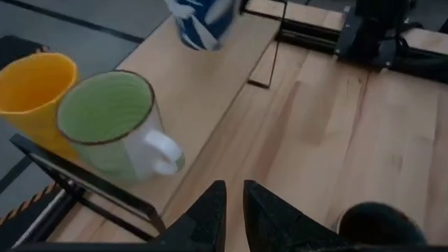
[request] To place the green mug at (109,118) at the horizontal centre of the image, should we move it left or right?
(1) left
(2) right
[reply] 2
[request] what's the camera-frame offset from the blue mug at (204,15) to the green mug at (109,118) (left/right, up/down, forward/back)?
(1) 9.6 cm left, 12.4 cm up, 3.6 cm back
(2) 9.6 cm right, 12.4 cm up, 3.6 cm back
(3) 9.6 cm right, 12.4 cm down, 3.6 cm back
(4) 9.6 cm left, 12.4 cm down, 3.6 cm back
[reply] 4
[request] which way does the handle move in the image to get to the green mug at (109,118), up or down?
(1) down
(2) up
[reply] 2
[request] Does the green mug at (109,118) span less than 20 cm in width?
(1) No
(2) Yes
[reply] 2
